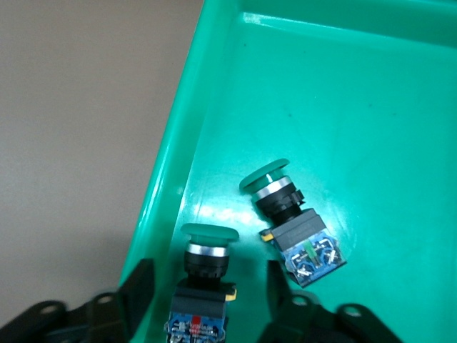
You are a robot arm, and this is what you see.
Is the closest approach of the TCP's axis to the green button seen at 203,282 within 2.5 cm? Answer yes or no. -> Yes.
